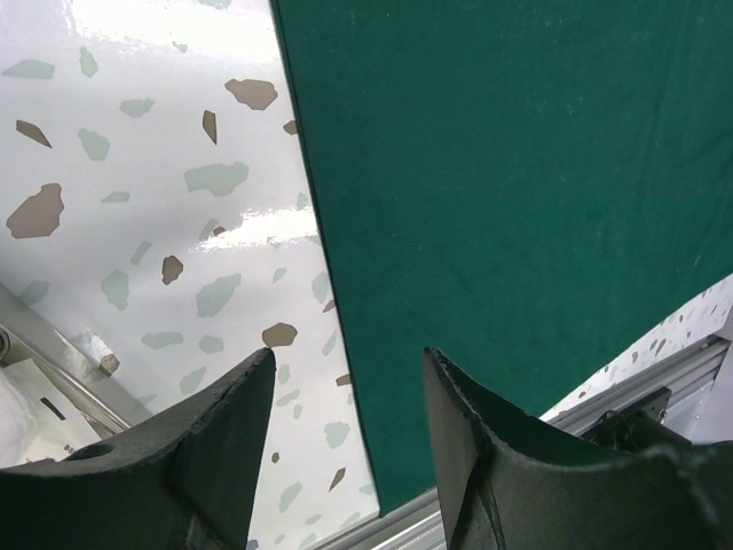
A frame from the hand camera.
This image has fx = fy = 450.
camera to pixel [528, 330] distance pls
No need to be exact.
around 14 in
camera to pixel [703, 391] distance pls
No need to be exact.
around 28 in
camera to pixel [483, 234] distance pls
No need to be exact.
around 11 in
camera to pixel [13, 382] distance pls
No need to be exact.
around 6 in
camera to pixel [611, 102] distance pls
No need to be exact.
around 12 in
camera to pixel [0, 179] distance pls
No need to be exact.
around 6 in
